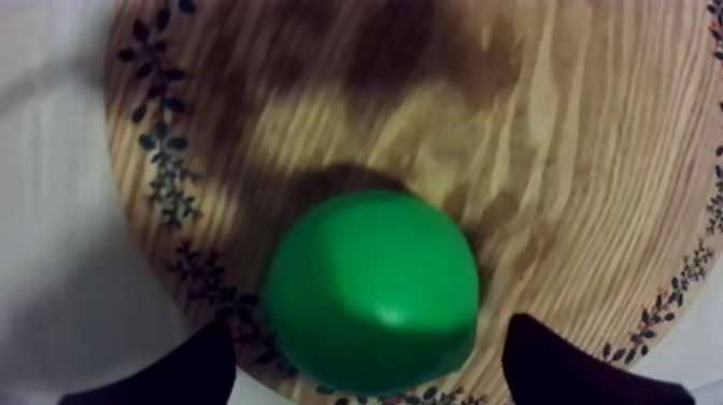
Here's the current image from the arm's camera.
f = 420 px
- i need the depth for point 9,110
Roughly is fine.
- 13 centimeters
